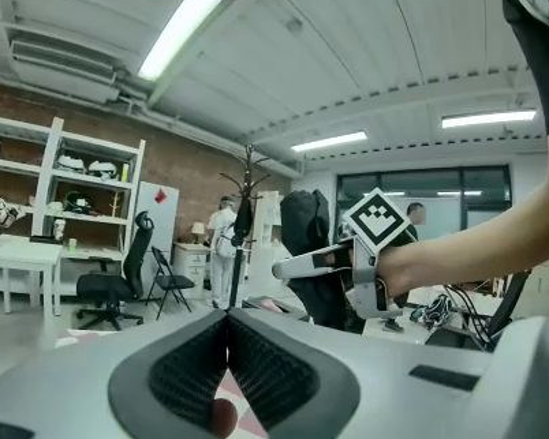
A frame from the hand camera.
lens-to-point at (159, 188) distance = 2.27 m
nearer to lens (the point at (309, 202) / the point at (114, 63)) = The point at (309, 202)
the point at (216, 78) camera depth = 2.16 m
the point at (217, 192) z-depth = 3.67 m
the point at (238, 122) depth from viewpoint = 3.29 m
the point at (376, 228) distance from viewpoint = 0.26 m
